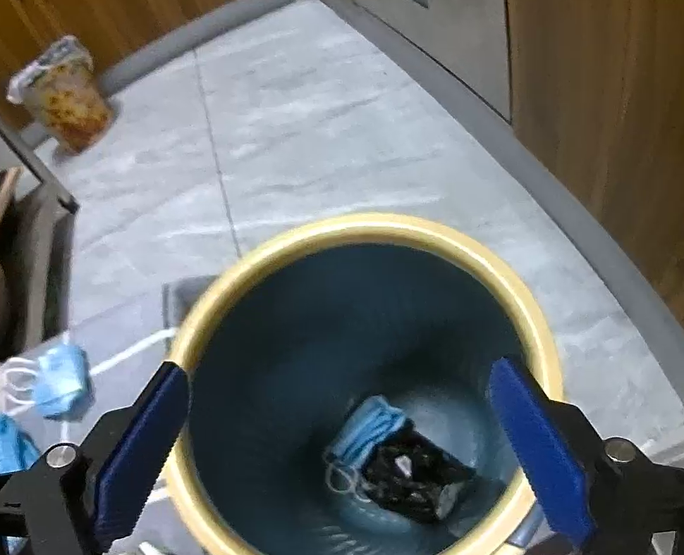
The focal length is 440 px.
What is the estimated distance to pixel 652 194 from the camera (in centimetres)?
32.2

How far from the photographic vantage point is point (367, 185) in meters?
0.70

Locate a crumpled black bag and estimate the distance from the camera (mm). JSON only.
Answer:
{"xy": [415, 475], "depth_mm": 385}

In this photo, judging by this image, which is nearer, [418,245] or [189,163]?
[418,245]

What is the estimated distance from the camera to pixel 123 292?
0.73 metres

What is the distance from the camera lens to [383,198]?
680 millimetres

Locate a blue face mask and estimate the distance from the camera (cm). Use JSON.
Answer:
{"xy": [366, 432], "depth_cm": 45.9}

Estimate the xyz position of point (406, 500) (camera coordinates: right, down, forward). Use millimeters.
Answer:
(61, 213, 371)

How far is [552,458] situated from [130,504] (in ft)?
0.28

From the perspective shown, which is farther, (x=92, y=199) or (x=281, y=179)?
(x=92, y=199)

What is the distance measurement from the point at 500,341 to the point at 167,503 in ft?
0.87

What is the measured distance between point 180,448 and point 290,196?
546mm

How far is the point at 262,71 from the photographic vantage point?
1.03 m

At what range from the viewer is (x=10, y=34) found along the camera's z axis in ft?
3.05

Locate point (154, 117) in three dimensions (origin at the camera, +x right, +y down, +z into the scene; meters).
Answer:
(-0.522, -0.439, 1.068)

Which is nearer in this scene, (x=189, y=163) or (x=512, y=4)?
(x=512, y=4)

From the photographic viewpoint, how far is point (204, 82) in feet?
3.58

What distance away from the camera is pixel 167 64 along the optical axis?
4.155 feet

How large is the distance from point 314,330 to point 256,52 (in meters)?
1.02
